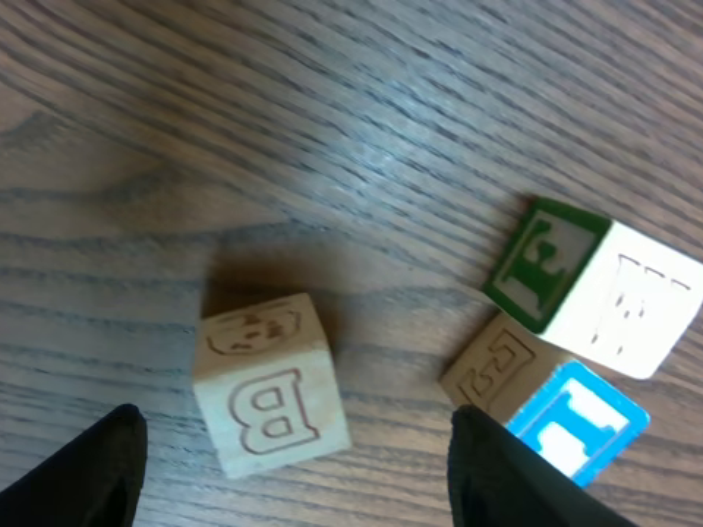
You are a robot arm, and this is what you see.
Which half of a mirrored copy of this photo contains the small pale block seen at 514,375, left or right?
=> left
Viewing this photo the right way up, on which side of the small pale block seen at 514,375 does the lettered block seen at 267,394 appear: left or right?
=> left
